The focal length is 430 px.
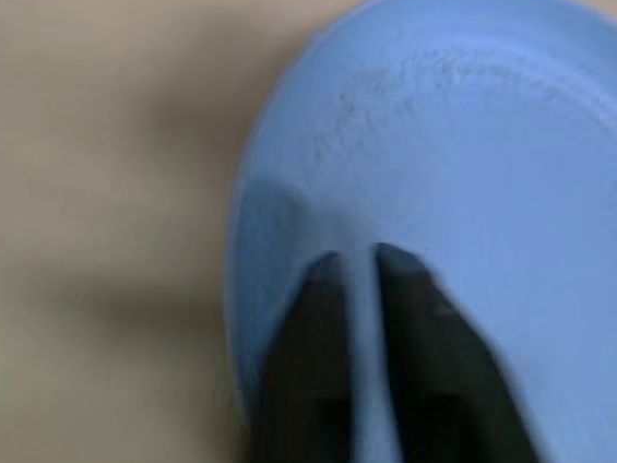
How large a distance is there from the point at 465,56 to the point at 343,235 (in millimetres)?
78

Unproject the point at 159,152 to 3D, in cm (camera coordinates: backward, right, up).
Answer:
(-12.4, -4.3, 2.3)

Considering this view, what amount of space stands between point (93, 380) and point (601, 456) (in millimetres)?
141

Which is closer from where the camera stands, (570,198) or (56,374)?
(56,374)

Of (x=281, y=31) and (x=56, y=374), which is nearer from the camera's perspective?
(x=56, y=374)

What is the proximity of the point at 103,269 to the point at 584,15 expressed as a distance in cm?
18.2

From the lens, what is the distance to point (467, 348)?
0.217ft

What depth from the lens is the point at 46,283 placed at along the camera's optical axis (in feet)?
0.353

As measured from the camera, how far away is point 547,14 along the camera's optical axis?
0.491 feet

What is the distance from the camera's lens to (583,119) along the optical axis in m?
0.157

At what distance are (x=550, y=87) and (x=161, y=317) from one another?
0.151 m

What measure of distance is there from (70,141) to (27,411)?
0.228 ft

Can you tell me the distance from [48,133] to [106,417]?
77 millimetres

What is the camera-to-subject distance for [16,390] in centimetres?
9.9

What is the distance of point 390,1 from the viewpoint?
5.26 inches

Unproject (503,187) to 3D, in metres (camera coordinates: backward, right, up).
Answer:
(-0.141, 0.064, 0.015)

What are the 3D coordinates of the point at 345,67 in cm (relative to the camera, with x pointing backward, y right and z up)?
(-12.6, 1.1, 4.8)

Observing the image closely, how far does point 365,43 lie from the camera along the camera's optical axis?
0.423 feet

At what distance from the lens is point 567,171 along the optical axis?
0.497ft

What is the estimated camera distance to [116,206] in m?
0.117
